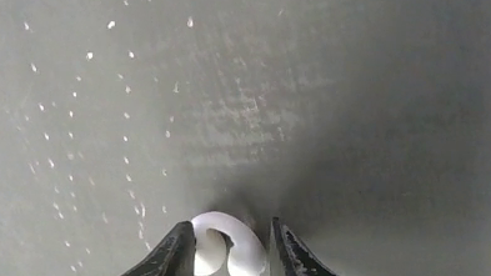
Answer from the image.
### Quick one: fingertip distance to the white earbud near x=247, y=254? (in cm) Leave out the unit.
0.9

